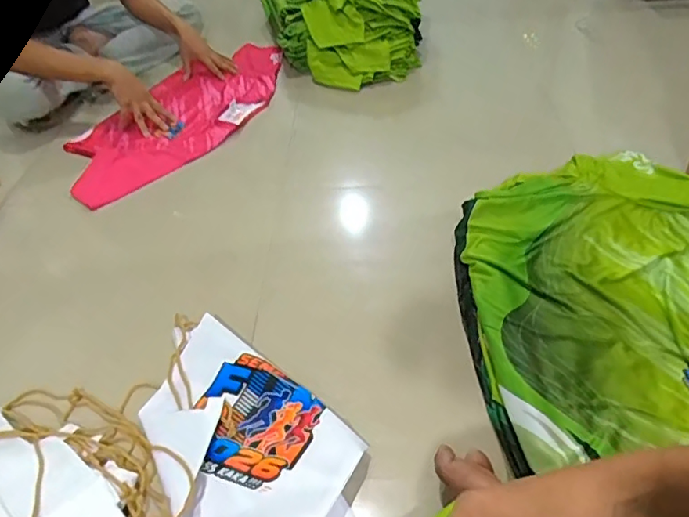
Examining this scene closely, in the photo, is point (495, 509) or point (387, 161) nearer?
point (495, 509)

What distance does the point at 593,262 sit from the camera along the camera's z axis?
30.73 inches

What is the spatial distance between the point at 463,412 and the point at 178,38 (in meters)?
1.201

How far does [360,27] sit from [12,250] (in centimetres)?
87.6

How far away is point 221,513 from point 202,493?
0.126ft

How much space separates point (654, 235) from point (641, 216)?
3.3 centimetres

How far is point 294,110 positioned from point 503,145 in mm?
605

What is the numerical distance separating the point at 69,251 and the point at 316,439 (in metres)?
0.629

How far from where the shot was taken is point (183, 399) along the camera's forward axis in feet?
2.464

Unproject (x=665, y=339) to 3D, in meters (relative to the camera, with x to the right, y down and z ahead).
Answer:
(0.404, 0.102, 0.697)

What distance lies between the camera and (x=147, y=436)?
70.9 cm

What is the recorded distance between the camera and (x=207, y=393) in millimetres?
756

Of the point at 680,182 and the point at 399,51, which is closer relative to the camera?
the point at 680,182

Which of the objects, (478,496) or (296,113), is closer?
(478,496)

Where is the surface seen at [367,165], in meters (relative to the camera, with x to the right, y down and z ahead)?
(0.050, -0.200, 1.190)

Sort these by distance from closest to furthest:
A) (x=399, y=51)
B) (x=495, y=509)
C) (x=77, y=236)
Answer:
1. (x=495, y=509)
2. (x=77, y=236)
3. (x=399, y=51)

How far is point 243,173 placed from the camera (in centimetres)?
117.3

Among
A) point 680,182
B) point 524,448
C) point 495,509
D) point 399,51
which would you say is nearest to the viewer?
point 495,509

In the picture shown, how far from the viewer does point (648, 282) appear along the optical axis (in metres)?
0.748

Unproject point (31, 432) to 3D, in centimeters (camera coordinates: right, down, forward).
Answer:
(-41.3, 23.0, 73.1)

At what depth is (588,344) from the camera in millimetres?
702

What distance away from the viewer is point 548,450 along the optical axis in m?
0.607

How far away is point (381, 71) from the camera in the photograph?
1308 mm
